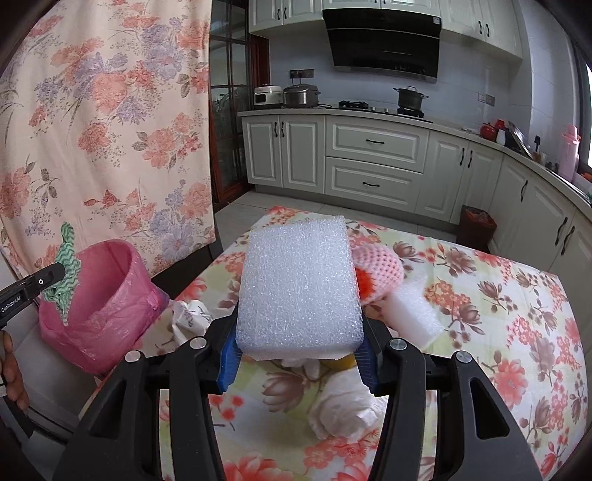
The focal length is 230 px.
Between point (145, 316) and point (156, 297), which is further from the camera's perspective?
point (156, 297)

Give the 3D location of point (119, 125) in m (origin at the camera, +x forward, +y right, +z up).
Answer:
(0.360, -0.420, 0.282)

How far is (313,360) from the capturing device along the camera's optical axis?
225mm

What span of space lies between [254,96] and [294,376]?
2177 mm

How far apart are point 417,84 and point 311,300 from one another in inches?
84.38

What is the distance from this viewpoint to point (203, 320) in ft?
0.779

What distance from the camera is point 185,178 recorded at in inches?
24.20

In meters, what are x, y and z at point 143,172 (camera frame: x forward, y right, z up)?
(0.476, -0.402, 0.188)

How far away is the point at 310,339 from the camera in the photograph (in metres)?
0.085

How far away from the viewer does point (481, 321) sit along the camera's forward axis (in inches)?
10.02

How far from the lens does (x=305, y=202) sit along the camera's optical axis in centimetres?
192.4

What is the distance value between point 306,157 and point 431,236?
1140mm

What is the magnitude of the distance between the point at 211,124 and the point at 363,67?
1413 mm

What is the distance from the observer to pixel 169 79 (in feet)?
1.398

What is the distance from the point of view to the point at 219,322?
0.092 meters

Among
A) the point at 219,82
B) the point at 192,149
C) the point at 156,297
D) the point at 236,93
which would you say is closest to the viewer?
the point at 156,297

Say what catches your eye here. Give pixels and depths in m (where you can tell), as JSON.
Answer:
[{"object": "floral table", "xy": [518, 333]}, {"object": "white foam block", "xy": [298, 281], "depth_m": 0.099}]

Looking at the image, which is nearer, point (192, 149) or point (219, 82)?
point (192, 149)
